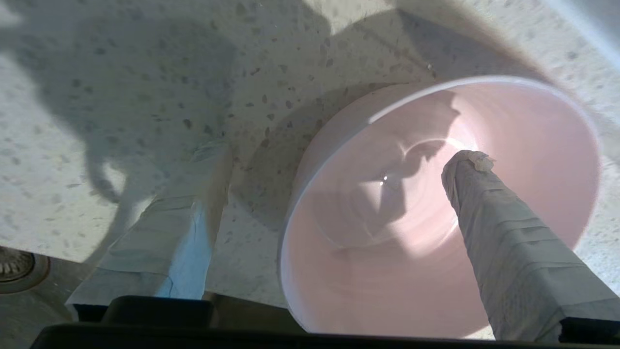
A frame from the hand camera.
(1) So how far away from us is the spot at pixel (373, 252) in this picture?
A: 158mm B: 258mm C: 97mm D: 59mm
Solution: A
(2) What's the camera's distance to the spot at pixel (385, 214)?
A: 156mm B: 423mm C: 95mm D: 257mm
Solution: A
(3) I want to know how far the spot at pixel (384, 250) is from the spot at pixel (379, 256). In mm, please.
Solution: 4mm.
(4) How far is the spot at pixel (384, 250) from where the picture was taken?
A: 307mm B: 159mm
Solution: B
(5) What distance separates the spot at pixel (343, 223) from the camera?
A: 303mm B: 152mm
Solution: B
